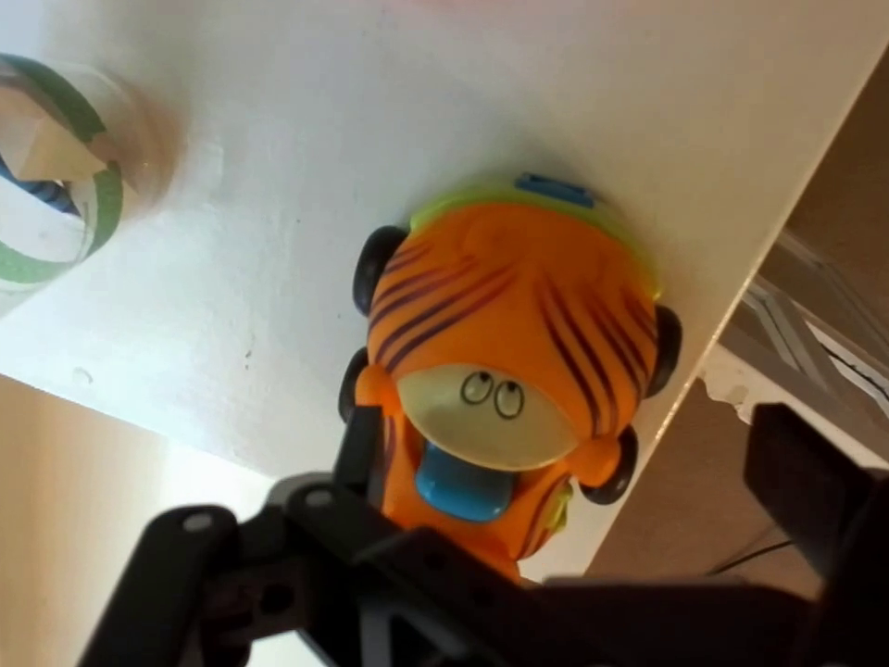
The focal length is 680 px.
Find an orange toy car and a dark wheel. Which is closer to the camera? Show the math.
Orange toy car: pixel (518, 355), depth ≈ 16.7 cm
Dark wheel: pixel (386, 239), depth ≈ 20.0 cm
Comparison: 16.7 < 20.0
Closer: orange toy car
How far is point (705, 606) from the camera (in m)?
0.09
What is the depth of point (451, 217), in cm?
17.7
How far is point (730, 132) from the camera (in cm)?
18.8
